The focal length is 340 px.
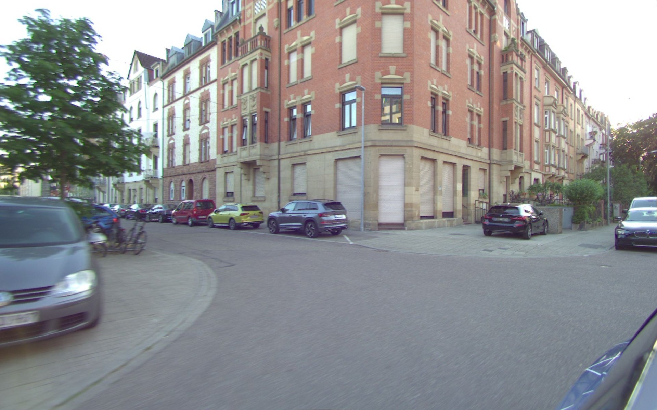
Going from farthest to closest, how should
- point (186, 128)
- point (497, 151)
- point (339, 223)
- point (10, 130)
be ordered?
point (186, 128) → point (497, 151) → point (339, 223) → point (10, 130)

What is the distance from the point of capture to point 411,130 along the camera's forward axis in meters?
17.5

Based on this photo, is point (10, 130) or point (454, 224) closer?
point (10, 130)

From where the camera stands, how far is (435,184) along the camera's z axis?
19.4 meters

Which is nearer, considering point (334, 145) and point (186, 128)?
point (334, 145)

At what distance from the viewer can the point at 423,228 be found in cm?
1791

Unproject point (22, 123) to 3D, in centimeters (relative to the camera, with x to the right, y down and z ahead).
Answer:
(-789, -197, 889)

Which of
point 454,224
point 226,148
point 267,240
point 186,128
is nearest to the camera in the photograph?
point 267,240

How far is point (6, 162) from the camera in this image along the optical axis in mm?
9392

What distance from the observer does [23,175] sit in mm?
11086

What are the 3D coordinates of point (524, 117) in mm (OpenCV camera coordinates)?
(15515, -6268, 26323)

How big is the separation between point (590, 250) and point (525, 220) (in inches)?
109

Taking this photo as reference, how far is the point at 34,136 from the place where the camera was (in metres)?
9.64

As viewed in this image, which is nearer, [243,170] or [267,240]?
[267,240]

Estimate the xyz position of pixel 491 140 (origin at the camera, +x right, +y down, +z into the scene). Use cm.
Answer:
(1213, -419, 2455)

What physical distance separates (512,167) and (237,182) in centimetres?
2059

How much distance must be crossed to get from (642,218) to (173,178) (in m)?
35.4

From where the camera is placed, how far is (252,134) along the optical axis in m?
24.1

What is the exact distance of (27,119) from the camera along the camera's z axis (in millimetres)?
8749

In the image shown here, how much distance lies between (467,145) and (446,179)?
130 inches

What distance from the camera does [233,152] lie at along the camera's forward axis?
26730 mm

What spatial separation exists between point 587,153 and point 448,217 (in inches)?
1586

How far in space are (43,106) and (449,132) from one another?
1901cm
